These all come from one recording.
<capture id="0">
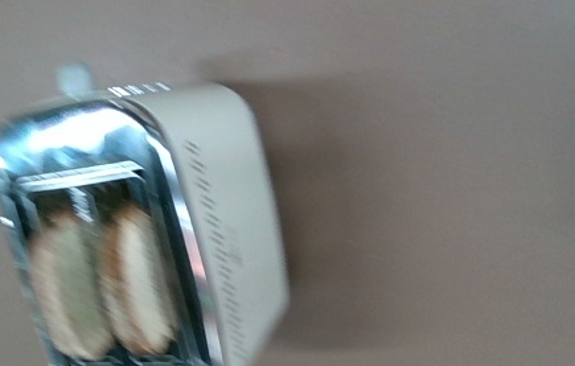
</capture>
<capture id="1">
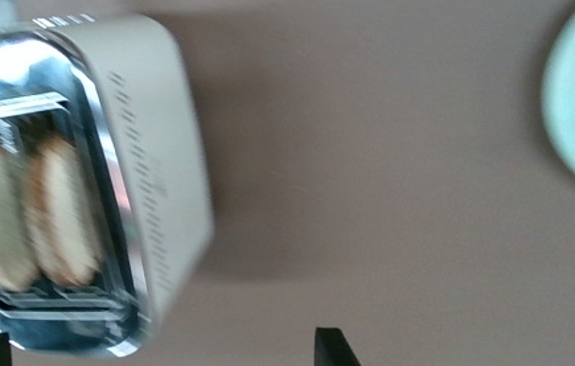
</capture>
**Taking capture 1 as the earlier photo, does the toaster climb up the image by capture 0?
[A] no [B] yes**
A

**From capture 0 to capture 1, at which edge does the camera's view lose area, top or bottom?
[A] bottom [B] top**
B

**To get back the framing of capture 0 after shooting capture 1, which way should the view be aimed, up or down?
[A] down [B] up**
B

